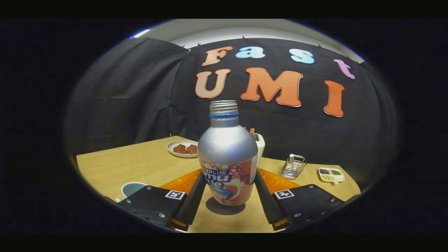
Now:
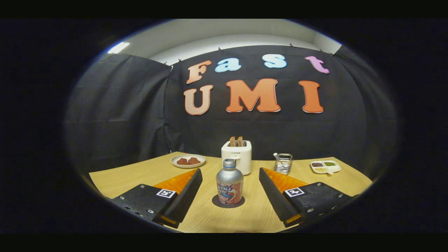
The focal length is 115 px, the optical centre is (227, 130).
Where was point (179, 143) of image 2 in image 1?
[181, 126]
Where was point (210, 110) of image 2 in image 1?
[223, 95]
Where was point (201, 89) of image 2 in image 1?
[217, 72]
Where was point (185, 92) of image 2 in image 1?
[198, 74]
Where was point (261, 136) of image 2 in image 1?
[273, 131]
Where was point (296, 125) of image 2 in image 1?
[313, 126]
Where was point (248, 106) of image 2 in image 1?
[266, 96]
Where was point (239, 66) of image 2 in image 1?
[263, 55]
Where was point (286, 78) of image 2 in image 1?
[312, 75]
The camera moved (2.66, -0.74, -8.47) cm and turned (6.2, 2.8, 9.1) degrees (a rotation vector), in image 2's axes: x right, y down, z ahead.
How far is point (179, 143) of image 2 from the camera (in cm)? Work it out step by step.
In image 1: (181, 126)
Lens distortion: small
With the camera's turn undone = (181, 126) rotated by (-6.2, -2.8, -9.1) degrees = (175, 146)
Shift in x = 175 - 179 = -4 px, too small to triangulate
Depth: about 104.8 cm
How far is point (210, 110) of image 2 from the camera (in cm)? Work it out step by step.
In image 1: (223, 95)
Lens distortion: too large to triangulate
Depth: about 91.1 cm
